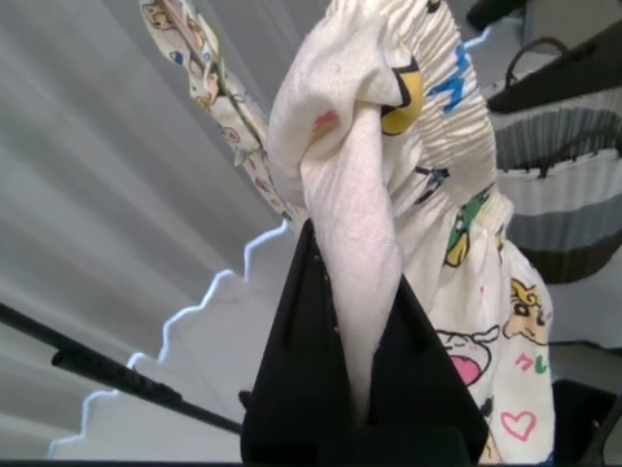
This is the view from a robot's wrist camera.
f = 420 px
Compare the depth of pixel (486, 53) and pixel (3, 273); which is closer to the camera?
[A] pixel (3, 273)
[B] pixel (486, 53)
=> A
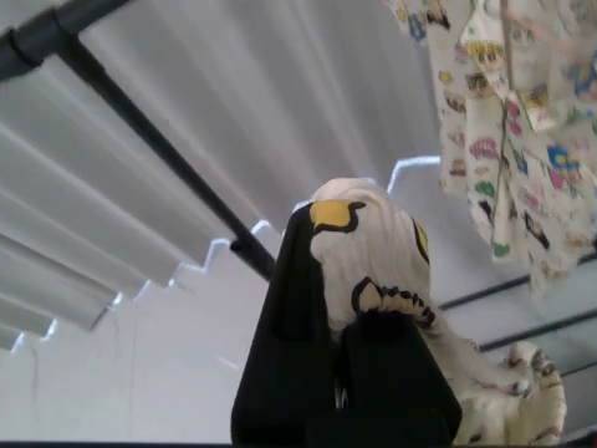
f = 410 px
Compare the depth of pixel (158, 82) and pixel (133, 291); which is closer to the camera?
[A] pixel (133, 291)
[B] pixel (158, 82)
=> B
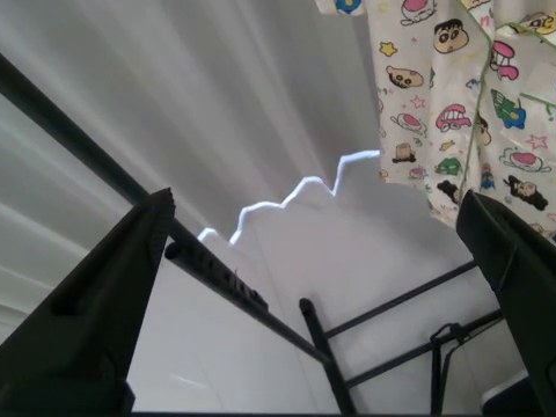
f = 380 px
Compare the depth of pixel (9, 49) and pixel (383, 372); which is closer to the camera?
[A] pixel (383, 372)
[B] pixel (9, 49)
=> B
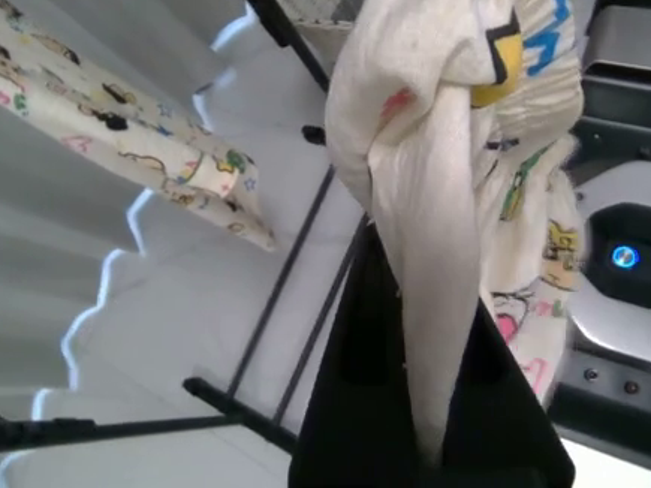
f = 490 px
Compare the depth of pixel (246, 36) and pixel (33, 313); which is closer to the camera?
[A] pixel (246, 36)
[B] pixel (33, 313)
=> B
